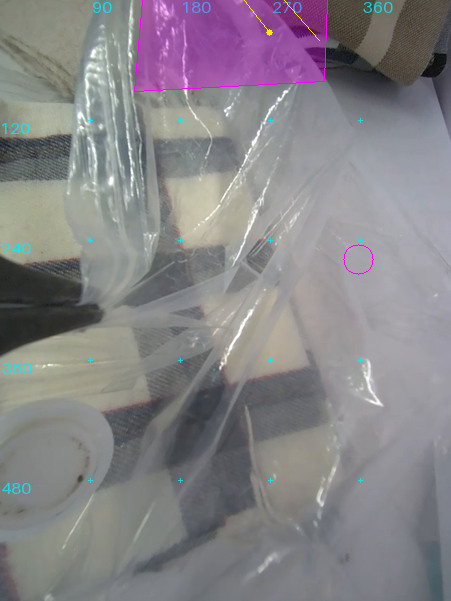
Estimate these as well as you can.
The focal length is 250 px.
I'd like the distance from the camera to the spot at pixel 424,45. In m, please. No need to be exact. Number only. 0.31
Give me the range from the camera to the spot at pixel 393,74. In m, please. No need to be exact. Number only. 0.33
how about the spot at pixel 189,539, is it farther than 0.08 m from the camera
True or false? True
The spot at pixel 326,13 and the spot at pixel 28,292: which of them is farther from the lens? spot at pixel 326,13
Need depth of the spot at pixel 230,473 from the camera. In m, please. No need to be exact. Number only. 0.19
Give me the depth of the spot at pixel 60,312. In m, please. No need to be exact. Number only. 0.07
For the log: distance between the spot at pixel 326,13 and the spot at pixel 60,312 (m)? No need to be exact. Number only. 0.44
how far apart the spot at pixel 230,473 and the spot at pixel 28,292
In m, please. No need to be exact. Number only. 0.19
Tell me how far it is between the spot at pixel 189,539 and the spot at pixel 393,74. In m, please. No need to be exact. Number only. 0.54
